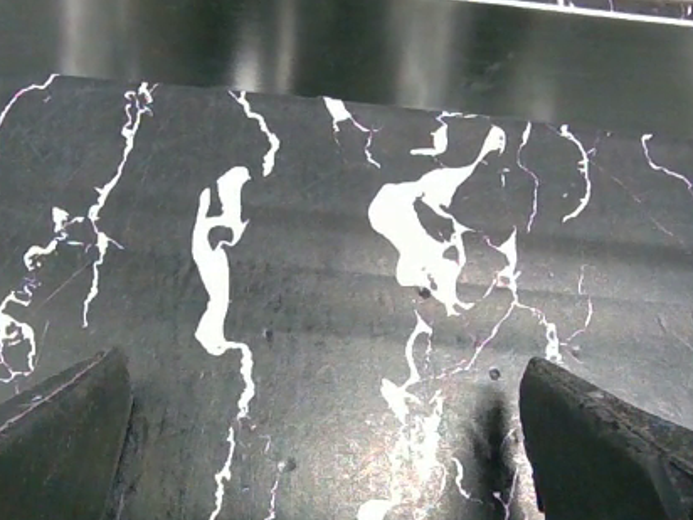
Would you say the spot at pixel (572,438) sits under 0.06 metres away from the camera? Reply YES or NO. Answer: NO.
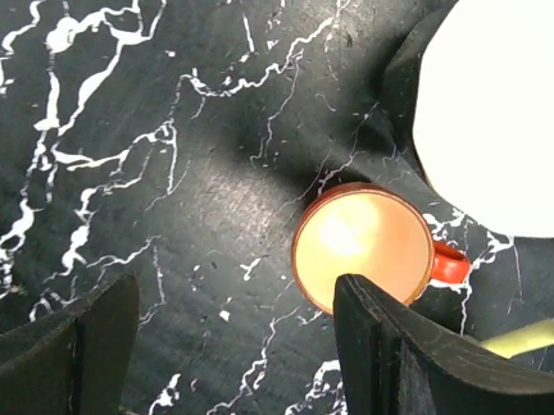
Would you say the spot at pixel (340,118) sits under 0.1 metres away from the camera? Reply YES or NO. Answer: NO.
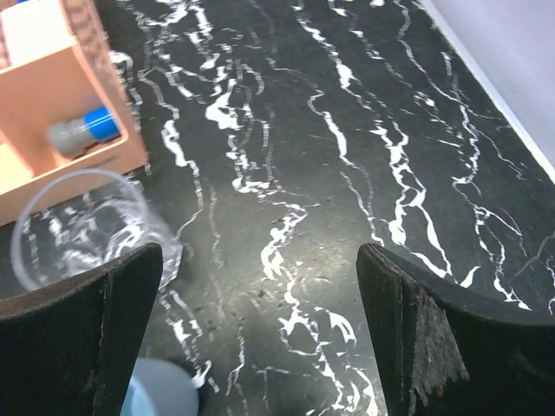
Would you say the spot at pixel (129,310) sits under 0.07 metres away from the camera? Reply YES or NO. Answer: NO.
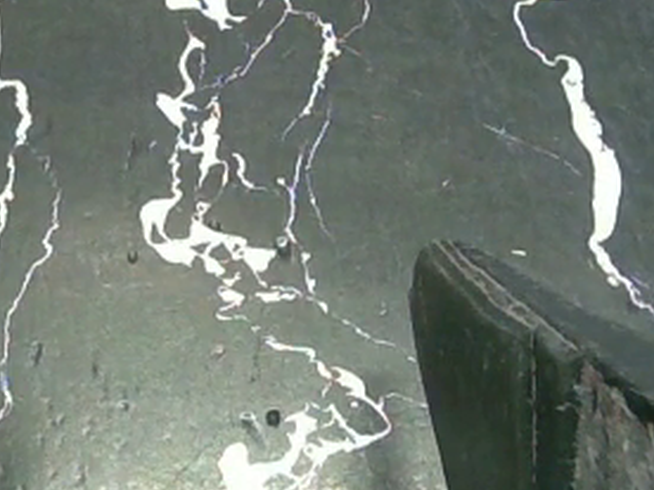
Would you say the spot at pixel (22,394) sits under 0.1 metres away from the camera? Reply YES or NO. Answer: NO.
